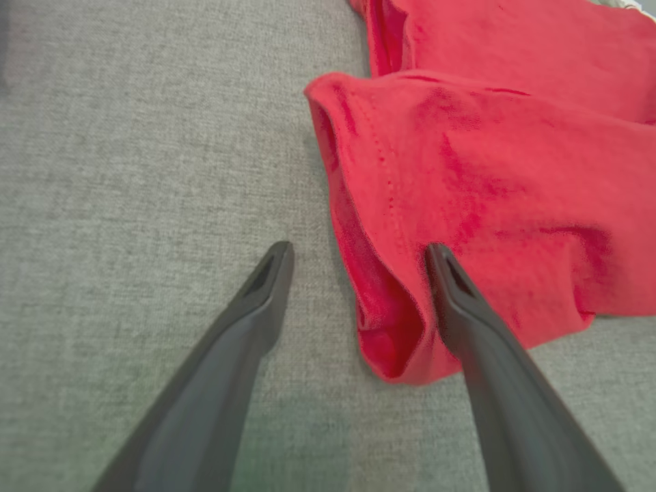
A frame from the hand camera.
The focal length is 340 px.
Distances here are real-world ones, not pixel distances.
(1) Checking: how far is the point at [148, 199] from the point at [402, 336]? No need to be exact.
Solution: Straight line: 85 mm.
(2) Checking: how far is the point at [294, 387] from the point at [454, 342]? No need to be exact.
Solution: Straight line: 43 mm.
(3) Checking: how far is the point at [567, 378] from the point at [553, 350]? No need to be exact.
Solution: Straight line: 9 mm.
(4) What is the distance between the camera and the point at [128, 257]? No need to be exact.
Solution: 94 mm.
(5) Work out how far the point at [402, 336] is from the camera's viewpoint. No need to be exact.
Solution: That's 96 mm.
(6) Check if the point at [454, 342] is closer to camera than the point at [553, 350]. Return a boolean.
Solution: True
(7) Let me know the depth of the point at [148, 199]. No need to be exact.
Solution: Estimated at 101 mm.
